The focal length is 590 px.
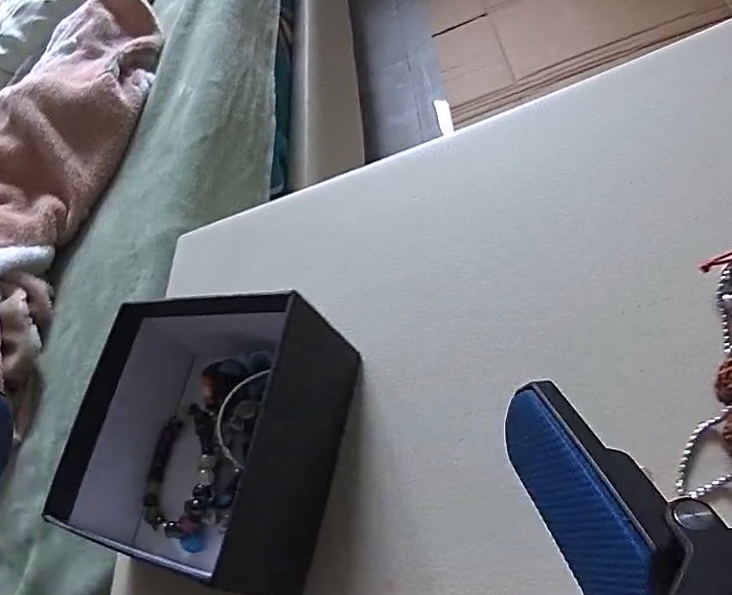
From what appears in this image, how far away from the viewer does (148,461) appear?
0.28m

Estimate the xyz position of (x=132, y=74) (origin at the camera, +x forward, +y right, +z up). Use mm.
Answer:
(520, -227, 220)

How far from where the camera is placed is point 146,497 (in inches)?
10.50

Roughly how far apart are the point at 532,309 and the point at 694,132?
0.369 feet

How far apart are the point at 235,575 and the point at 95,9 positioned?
2.110 ft

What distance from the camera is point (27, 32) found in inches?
27.30

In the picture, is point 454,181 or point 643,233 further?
point 454,181

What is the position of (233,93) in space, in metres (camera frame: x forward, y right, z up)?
(0.523, -0.122, 0.192)

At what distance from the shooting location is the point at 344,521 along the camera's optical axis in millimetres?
229

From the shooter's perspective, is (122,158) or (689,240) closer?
(689,240)

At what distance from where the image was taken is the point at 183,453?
0.28 meters

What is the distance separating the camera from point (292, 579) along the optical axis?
21.2 centimetres

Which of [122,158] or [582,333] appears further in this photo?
[122,158]

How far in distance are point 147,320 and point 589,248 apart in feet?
0.68

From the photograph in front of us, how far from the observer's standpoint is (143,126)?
0.49m

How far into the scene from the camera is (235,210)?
0.47 m

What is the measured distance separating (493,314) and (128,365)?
0.17 m

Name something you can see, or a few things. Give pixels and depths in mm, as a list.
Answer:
- pale tabletop (488, 251): 262 mm
